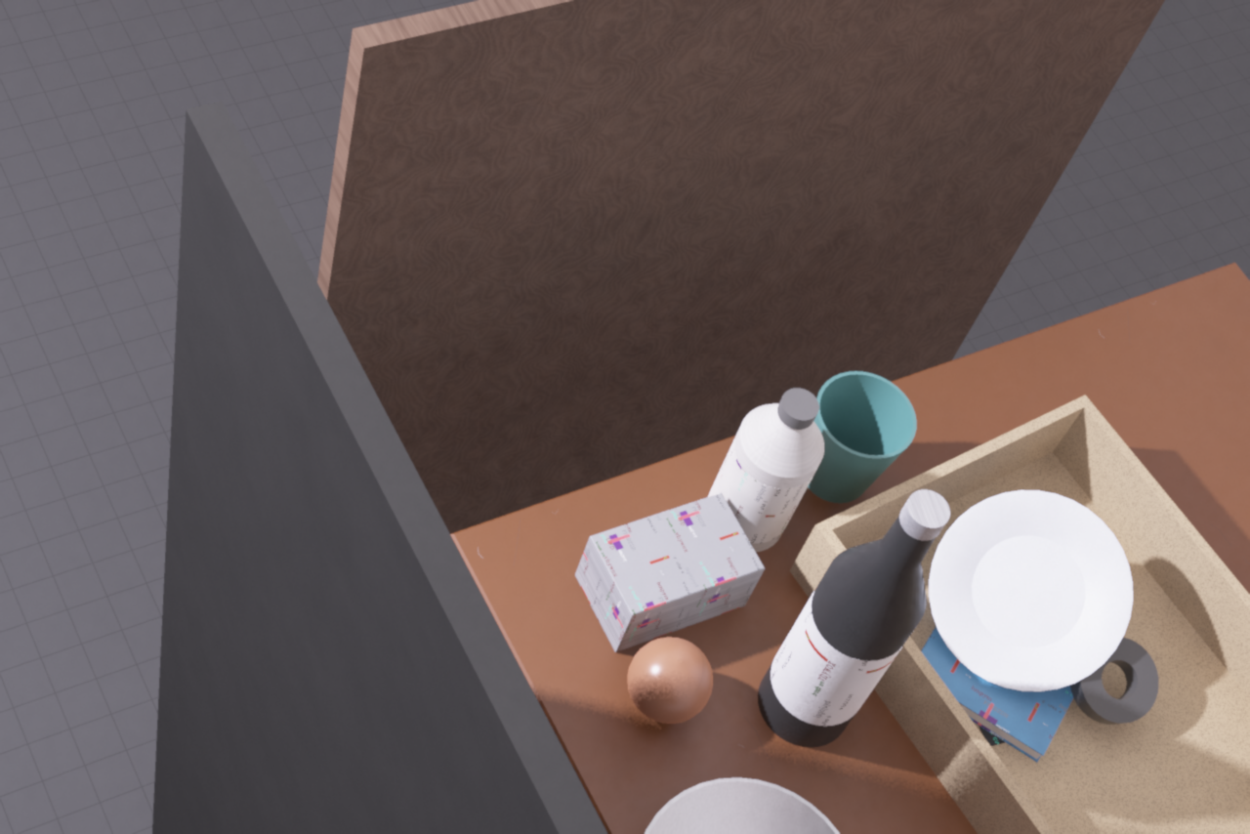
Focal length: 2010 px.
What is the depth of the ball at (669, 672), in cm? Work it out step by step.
Actual size ≈ 6.4 cm
Edge pixels: (669, 638), (669, 723)
Apparent size = 723 - 638 = 85 px
Distance from the camera = focal length × actual size / apparent size = 2010 × 6.4 / 85 = 151.3 cm
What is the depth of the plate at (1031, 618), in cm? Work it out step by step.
Actual size ≈ 16.2 cm
Edge pixels: (1031, 490), (1031, 690)
Apparent size = 690 - 490 = 200 px
Distance from the camera = focal length × actual size / apparent size = 2010 × 16.2 / 200 = 162.8 cm
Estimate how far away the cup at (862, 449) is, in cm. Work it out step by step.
Actual size ≈ 10.5 cm
Edge pixels: (857, 498), (870, 373)
Apparent size = √((870 - 857)² + (498 - 373)²) = 126 px
Distance from the camera = focal length × actual size / apparent size = 2010 × 10.5 / 126 = 167.5 cm
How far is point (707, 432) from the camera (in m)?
2.288
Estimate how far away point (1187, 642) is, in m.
1.704
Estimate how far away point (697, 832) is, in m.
1.506
